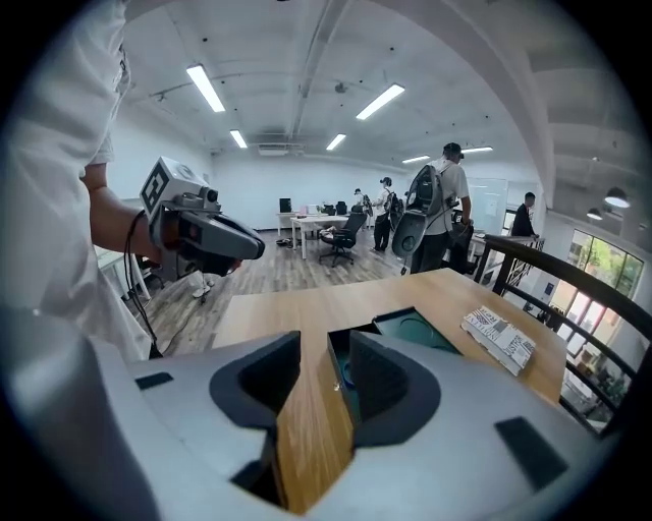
Operator: Which is closer: the spot at (229, 246), the spot at (360, 288)?
(1) the spot at (229, 246)
(2) the spot at (360, 288)
Robot: (1) the spot at (229, 246)
Operator: How far apart, point to point, are the spot at (227, 284) and the spot at (360, 288)?
(1) 213.0 cm
(2) 97.0 cm
(3) 44.2 cm
Robot: (1) 213.0 cm
Operator: Out of the spot at (227, 284) and the spot at (254, 261), which one is the farther away?
(1) the spot at (254, 261)
(2) the spot at (227, 284)
Robot: (1) the spot at (254, 261)
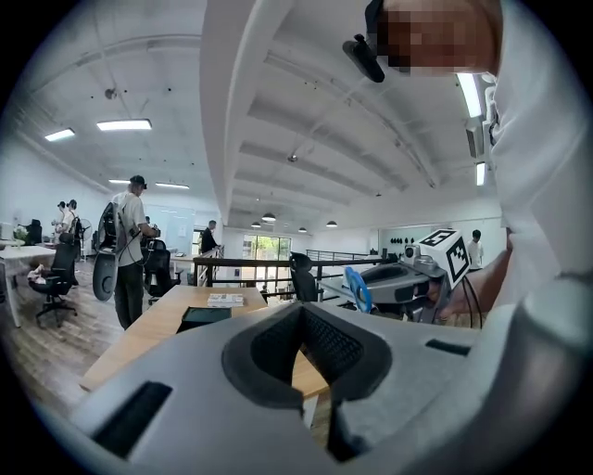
Operator: Which is closer: the spot at (365, 143), the spot at (281, 256)?
(1) the spot at (281, 256)
(2) the spot at (365, 143)
Robot: (2) the spot at (365, 143)
Operator: How far apart, point to point, are the spot at (290, 170) and the spot at (365, 143)?
(1) 244.3 cm
(2) 365.7 cm
Robot: (1) 244.3 cm
Operator: Out of the spot at (290, 170) and the spot at (311, 220), which one is the farther away?
(1) the spot at (290, 170)
(2) the spot at (311, 220)
Robot: (2) the spot at (311, 220)
